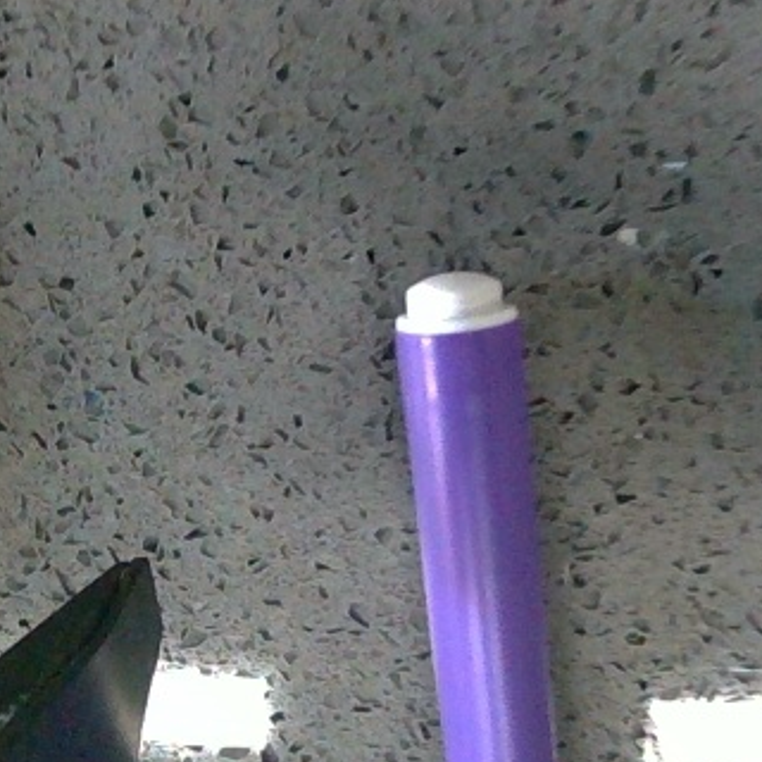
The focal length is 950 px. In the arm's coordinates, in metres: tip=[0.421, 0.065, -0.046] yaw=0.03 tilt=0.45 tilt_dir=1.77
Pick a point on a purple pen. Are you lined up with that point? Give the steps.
Purple pen: pixel (460, 329)
Going straight down, the gripper lands at: (515, 546)
Error right in the picture ≈ -0.007 m
Error up in the picture ≈ 0.027 m
Picture right, in the arm's axes = (cos(yaw), sin(yaw)) = (cos(0.03), sin(0.03)) = (1.000, 0.030)
Picture up, in the arm's axes = (-sin(yaw), cos(yaw)) = (-0.030, 1.000)
Move = error right × picture right + error up × picture up = -0.007 × (1.000, 0.030) + 0.027 × (-0.030, 1.000) = (-0.008, 0.027) m
Goal = tip + move = (0.421, 0.065) + (-0.008, 0.027) = (0.413, 0.092) m
Length of the move = √((-0.008)² + 0.027²) = 0.028 m
Lined up (within 0.02 m)? 0.028 ≥ 0.02, so no
